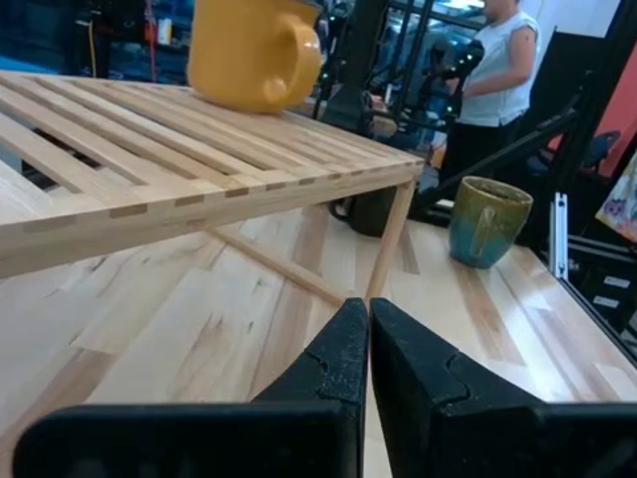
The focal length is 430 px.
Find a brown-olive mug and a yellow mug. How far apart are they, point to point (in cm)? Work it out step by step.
Brown-olive mug: at (491, 222), depth ≈ 61.4 cm
Yellow mug: at (252, 53), depth ≈ 34.4 cm
Offset across the image ≈ 31.9 cm
Depth offset = 61.4 − 34.4 = 27.0 cm
Straight-line distance = √(offset across the image² + depth offset²) = √(31.9² + 27.0²) = 41.8 cm
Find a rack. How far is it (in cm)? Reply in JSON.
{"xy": [138, 158], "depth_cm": 21.4}
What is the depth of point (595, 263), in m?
0.873
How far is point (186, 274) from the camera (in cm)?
44.1
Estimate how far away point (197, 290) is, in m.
0.420
